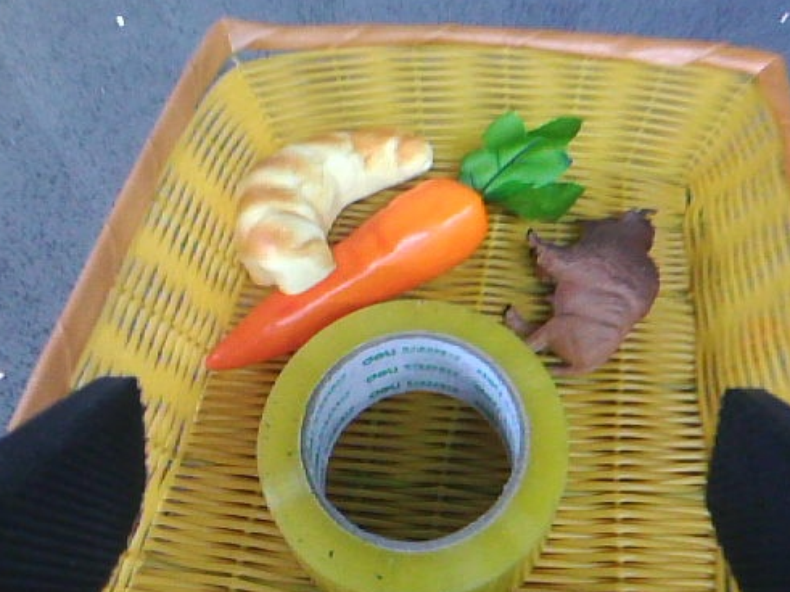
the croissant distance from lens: 0.351 m
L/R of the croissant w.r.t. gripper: left
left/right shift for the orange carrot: left: 0.034 m
